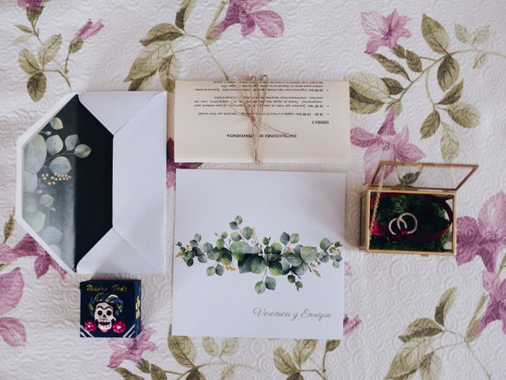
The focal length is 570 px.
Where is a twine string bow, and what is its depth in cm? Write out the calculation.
Location: (253, 107)
Edge pixels: (248, 77), (259, 162)
Span in the image = sqrt((259 - 248)^2 + (162 - 77)^2) = 86 px
Actual span ≈ 8.1 cm
Depth = focal length * actual span / span in the image = 570 * 8.1 / 86 = 53.7 cm
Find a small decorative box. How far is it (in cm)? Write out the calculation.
Location: (412, 208)
Edge pixels: (360, 239), (477, 168)
Span in the image = sqrt((477 - 360)^2 + (239 - 168)^2) = 137 px
Actual span ≈ 12.1 cm
Depth = focal length * actual span / span in the image = 570 * 12.1 / 137 = 50.3 cm
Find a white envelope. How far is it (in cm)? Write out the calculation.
Location: (126, 182)
Edge pixels: (120, 272), (122, 92)
Span in the image = sqrt((122 - 120)^2 + (272 - 92)^2) = 180 px
Actual span ≈ 16.8 cm
Depth = focal length * actual span / span in the image = 570 * 16.8 / 180 = 53.2 cm
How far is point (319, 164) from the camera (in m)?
0.539
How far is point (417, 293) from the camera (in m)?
0.534
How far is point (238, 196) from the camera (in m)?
0.538
